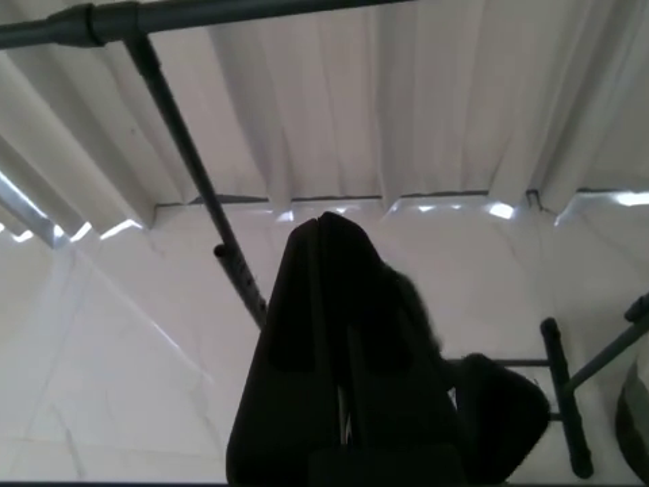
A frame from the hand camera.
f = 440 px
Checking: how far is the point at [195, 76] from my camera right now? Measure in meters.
around 1.218 meters
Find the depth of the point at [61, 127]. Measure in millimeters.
around 1258 millimeters
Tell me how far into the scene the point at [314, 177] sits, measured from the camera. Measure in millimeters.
around 1606 millimeters
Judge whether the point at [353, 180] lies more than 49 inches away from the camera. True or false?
true
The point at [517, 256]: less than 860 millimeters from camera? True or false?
false
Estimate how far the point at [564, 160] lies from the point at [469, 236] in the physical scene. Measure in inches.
around 14.2 inches
